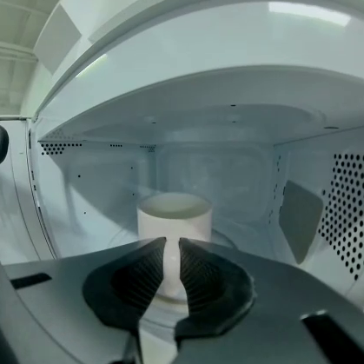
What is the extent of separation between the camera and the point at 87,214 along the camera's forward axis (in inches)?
7.87

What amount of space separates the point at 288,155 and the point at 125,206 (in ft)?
1.10

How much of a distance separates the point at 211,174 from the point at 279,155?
14.5 cm

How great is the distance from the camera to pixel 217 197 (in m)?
0.30

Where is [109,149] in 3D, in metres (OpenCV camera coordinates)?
(-0.135, -0.061, 0.220)

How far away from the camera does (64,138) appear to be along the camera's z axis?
120 millimetres

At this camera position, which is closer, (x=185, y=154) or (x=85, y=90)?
(x=85, y=90)

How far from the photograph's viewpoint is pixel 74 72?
4.9cm

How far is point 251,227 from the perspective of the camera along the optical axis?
0.26 metres

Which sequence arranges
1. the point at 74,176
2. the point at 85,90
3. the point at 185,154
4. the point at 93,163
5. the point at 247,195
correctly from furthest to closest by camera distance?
the point at 185,154
the point at 247,195
the point at 93,163
the point at 74,176
the point at 85,90

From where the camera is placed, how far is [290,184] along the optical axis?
0.533 feet

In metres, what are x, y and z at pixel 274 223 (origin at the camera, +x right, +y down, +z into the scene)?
(0.165, 0.076, 0.206)

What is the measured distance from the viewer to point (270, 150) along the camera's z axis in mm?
232

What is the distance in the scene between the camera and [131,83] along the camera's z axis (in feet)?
0.12

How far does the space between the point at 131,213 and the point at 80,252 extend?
14.3 cm

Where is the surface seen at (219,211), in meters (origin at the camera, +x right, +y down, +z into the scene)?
(0.088, 0.070, 0.301)

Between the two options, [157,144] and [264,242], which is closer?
[264,242]

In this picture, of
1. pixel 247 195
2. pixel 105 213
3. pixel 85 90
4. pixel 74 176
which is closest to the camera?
pixel 85 90

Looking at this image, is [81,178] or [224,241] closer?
[81,178]

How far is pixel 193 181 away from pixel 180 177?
3.8 cm

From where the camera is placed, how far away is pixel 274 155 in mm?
230

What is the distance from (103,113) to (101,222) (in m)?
0.23

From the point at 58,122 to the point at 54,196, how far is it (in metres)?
0.12
